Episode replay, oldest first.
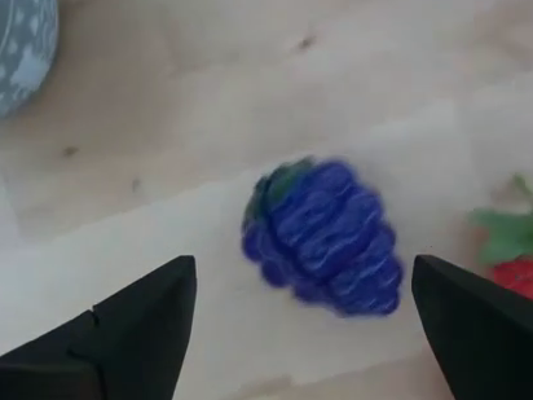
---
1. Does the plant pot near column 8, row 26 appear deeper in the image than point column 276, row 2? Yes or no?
no
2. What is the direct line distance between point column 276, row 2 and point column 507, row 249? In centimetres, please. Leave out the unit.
12.6
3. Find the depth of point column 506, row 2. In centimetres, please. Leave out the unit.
15.6
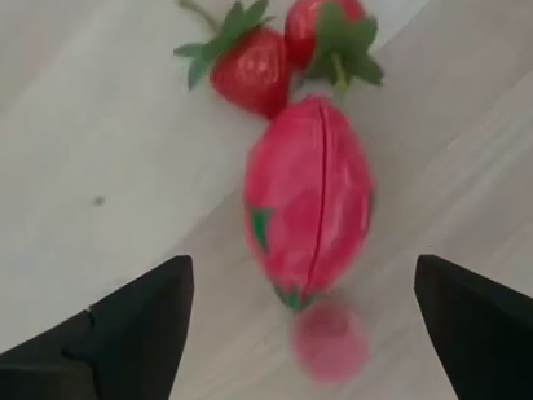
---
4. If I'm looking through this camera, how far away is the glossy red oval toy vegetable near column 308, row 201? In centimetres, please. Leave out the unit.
13.4
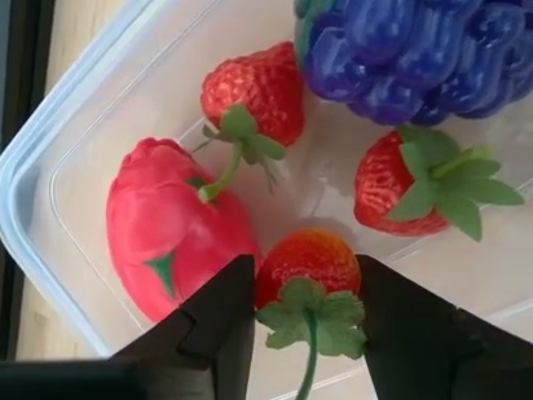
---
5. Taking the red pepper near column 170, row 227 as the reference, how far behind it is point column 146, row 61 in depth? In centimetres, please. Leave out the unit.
2.8
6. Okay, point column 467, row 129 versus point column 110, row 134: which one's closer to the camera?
point column 467, row 129
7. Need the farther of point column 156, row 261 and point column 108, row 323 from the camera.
point column 108, row 323
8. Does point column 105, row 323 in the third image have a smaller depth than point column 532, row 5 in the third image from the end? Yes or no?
no
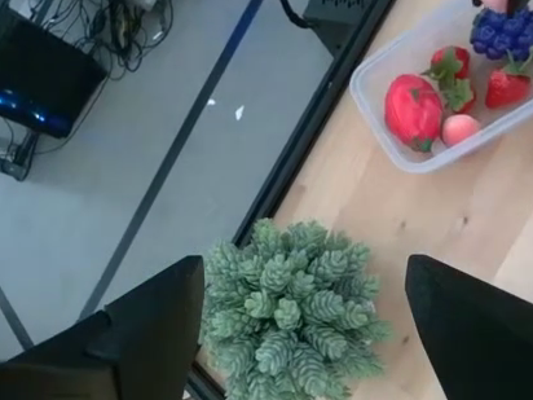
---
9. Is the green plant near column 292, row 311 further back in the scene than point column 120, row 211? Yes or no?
no
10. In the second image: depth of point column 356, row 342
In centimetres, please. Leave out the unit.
15.8
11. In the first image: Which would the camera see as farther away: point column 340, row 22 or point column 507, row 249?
point column 340, row 22
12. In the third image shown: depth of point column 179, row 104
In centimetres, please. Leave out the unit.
15.5
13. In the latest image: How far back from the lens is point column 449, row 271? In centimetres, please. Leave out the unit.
9.3
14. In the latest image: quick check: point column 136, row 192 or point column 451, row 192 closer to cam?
point column 451, row 192
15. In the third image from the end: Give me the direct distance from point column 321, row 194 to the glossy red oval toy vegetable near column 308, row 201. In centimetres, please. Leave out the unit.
0.5
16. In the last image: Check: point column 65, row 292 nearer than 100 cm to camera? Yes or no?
no
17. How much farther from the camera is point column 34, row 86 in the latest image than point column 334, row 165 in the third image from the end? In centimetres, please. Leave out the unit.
202.7
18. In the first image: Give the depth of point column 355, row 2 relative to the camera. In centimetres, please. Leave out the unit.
16.4
